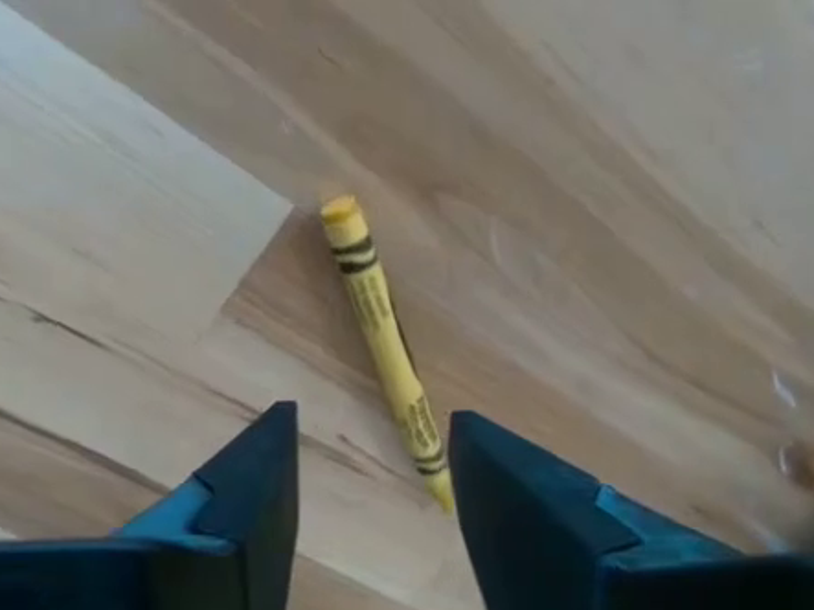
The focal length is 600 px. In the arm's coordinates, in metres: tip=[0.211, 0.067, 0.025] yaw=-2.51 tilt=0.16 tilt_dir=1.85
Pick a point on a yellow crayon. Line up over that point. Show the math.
Yellow crayon: pixel (348, 234)
Spot straight below the gripper: (385, 336)
Offset right in the picture ≈ -0.009 m
Offset up in the picture ≈ 0.025 m
Picture right, in the arm's axes = (cos(yaw), sin(yaw)) = (cos(-2.51), sin(-2.51)) = (-0.807, -0.590)
Picture up, in the arm's axes = (-sin(yaw), cos(yaw)) = (0.590, -0.807)
Move = offset right × picture right + offset up × picture up = -0.009 × (-0.807, -0.590) + 0.025 × (0.590, -0.807) = (0.022, -0.015) m
Goal = tip + move = (0.211, 0.067) + (0.022, -0.015) = (0.233, 0.052) m
Distance to move = √(0.022² + (-0.015)²) = 0.027 m
Lined up before the move (within 0.02 m)? 0.027 ≥ 0.02, so no
